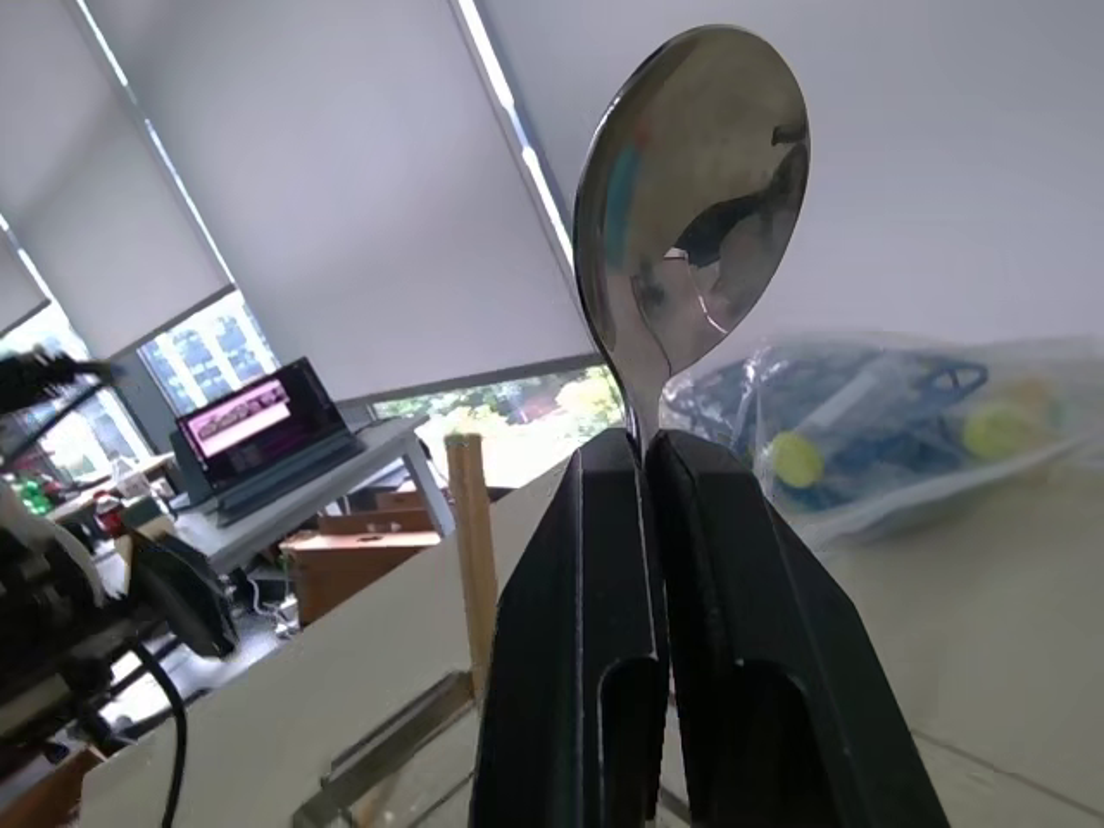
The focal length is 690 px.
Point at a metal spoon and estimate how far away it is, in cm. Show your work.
Pixel: (694, 180)
Edge pixels: (606, 360), (765, 40)
Span in pixels = sqrt((765 - 606)**2 + (360 - 40)**2) = 357 px
True span ~ 5.4 cm
Depth = focal length * true span / span in pixels = 690 * 5.4 / 357 = 10.4 cm
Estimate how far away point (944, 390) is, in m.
0.468
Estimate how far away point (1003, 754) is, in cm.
29.6
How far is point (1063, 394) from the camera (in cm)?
44.8
